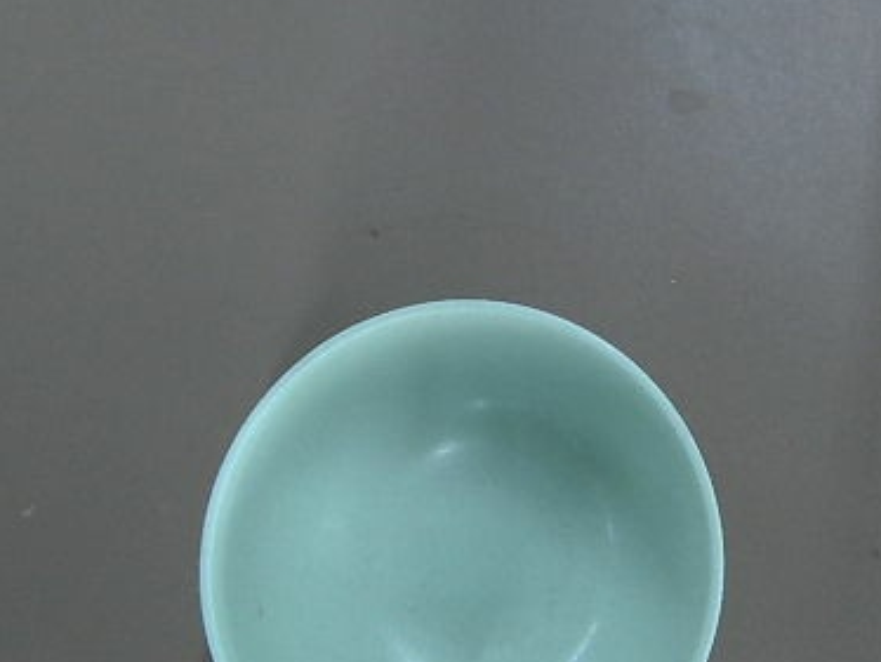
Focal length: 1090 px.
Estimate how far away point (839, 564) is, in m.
0.332
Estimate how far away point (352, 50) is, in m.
0.371
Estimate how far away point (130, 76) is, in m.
0.370
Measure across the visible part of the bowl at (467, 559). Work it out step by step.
Real size ≈ 13.4 cm
Edges: (201, 570), (721, 570)
Size in pixels = 721 - 201 = 520 px
